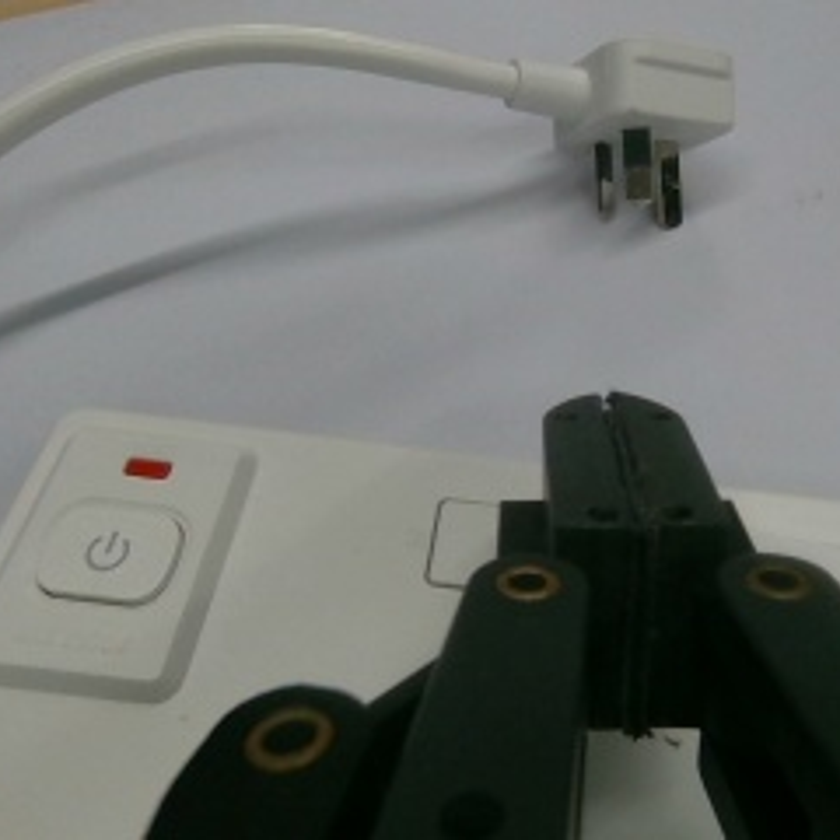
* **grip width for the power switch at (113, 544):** 18 mm
